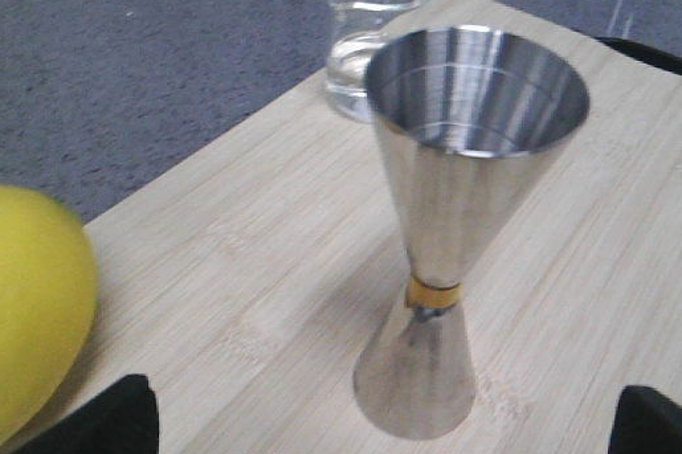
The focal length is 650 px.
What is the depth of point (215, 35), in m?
0.396
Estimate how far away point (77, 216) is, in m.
0.286
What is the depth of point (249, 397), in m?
0.211
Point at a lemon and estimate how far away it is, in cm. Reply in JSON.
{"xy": [28, 250], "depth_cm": 17.7}
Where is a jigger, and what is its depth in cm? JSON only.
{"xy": [476, 107], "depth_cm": 16.3}
